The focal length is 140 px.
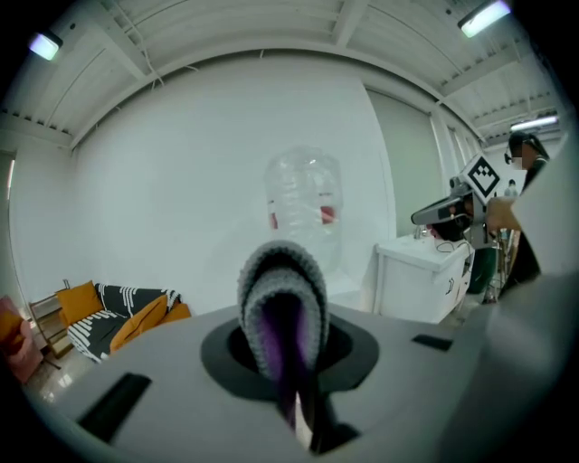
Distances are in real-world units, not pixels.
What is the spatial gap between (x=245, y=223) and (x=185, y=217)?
445 millimetres

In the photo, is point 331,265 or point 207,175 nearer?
point 331,265

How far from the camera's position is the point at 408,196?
109.4 centimetres

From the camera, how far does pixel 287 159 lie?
16.46 inches

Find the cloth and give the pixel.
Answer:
(281, 307)

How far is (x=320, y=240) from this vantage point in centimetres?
43.2

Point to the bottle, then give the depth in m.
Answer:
(303, 208), 0.409 m

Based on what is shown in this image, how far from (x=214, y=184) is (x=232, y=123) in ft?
1.55

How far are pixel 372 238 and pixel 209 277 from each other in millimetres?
1253

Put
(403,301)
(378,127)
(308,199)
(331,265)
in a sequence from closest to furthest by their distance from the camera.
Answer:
1. (308,199)
2. (331,265)
3. (403,301)
4. (378,127)

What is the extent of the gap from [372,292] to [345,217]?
712mm

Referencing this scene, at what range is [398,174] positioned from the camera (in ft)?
3.51

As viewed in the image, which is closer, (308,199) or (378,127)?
(308,199)

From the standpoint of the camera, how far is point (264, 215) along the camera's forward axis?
2.857 ft

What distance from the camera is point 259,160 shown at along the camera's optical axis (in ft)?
2.76

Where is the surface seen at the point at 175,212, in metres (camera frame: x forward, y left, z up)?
(0.810, 0.813, 0.139)

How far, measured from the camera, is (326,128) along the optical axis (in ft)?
2.83

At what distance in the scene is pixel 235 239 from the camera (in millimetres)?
865

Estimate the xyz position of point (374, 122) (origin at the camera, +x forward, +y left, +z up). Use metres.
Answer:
(0.893, -0.754, 0.962)
